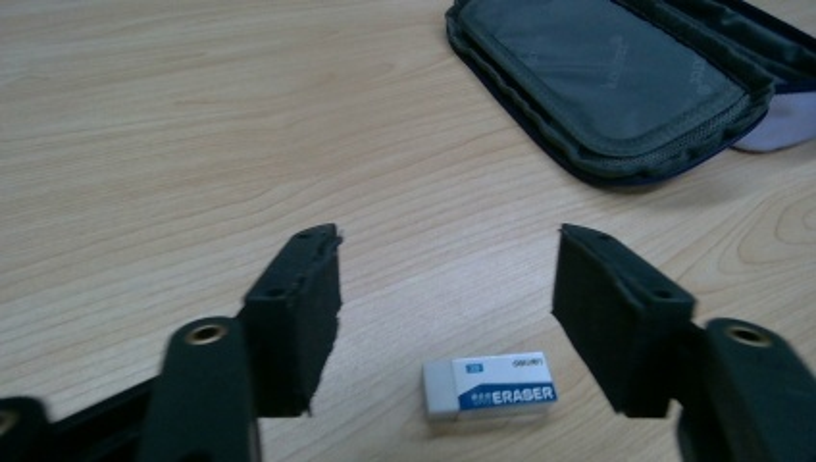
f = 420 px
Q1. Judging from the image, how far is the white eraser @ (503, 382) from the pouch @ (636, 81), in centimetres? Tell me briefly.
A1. Looks like 21.9 cm.

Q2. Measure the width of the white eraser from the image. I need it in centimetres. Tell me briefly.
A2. roughly 1.6 cm

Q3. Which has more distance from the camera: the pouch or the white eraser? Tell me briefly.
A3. The pouch is deeper.

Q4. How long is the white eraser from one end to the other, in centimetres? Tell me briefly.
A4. 4.2 cm, roughly.

